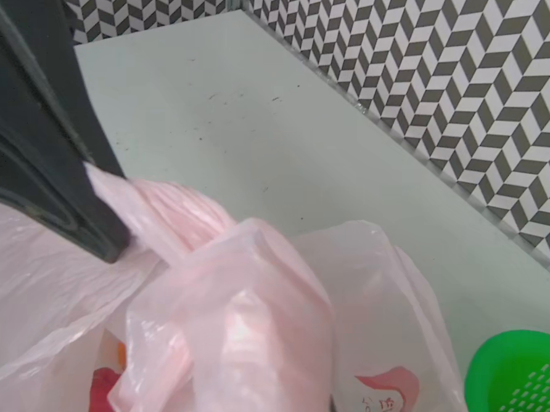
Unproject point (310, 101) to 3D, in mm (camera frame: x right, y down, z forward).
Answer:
(59, -153, 632)

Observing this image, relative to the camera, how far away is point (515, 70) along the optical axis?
1.498 ft

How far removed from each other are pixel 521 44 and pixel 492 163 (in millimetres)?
141

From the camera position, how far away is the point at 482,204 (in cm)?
55.4

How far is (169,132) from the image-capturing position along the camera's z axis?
1.789 feet

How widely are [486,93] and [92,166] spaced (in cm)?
51.1

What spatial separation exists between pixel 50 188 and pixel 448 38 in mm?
525

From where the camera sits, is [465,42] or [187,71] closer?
[465,42]

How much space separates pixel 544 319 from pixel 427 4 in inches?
14.63

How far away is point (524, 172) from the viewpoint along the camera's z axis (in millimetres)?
493

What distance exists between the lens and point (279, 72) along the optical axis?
26.27 inches

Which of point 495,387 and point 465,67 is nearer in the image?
point 495,387

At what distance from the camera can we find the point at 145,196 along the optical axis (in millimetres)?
99

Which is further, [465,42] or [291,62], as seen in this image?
[291,62]

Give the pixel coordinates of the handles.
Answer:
(164,214)

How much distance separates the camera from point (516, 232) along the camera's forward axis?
531 millimetres

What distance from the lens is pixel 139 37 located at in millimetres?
679

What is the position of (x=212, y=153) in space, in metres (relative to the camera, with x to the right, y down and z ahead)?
(-0.078, -0.064, 0.534)
